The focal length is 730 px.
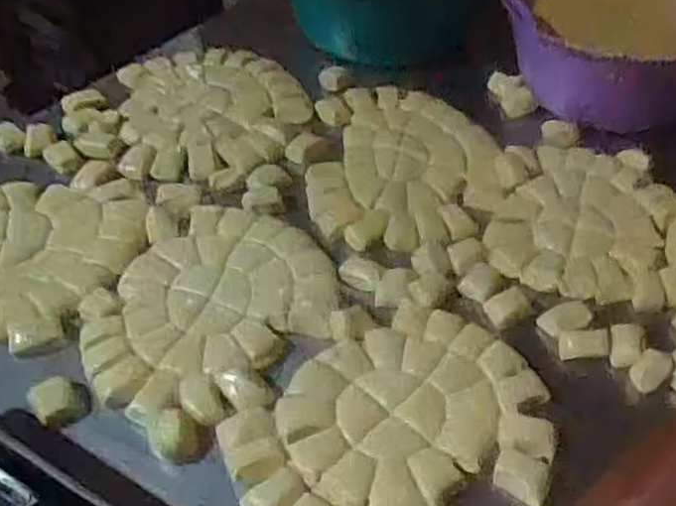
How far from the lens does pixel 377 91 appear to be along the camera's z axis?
0.902 metres

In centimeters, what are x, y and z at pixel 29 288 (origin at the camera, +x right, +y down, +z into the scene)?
(-25.9, 3.5, 67.7)

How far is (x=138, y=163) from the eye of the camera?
80.1 cm

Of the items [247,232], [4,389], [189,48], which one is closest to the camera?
[4,389]

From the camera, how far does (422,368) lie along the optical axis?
59.7 cm

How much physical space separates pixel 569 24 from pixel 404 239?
1.543 ft

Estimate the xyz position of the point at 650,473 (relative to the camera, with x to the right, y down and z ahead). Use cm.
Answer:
(15.9, 11.1, 34.4)

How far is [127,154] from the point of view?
809 mm

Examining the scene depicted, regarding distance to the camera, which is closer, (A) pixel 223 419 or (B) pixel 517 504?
(B) pixel 517 504

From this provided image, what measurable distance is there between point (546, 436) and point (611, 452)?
0.193 ft

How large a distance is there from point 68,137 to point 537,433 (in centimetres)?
58.8

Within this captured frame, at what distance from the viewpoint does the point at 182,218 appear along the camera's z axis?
2.409 feet

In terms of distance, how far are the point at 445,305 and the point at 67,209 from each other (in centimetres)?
37.1

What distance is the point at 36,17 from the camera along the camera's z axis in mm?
1842

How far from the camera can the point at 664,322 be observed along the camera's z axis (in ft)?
2.047

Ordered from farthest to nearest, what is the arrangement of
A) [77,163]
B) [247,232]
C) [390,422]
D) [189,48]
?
[189,48], [77,163], [247,232], [390,422]

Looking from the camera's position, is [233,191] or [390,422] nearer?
[390,422]

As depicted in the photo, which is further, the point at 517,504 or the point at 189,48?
the point at 189,48

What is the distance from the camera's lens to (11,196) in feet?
2.482

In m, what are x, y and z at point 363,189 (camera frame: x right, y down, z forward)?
(0.030, -0.062, 0.766)

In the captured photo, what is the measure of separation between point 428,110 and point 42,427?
52.5cm

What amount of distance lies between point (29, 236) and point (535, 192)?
0.484 meters

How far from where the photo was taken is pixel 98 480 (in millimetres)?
553
